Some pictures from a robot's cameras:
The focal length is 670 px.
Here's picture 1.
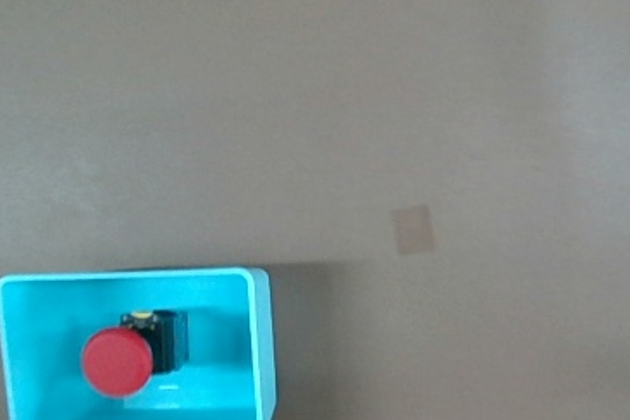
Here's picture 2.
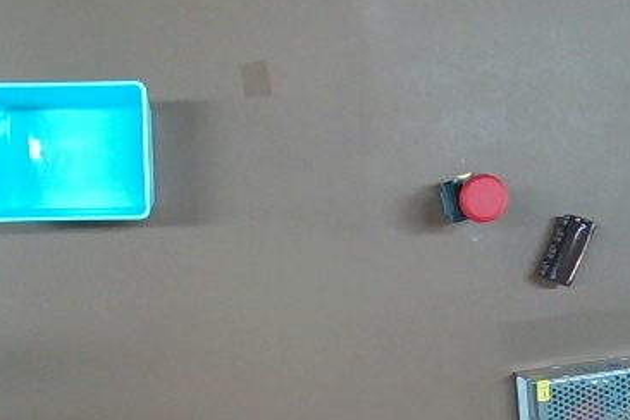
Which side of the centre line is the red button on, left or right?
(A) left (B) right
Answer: B
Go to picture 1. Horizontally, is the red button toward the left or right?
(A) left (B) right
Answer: A
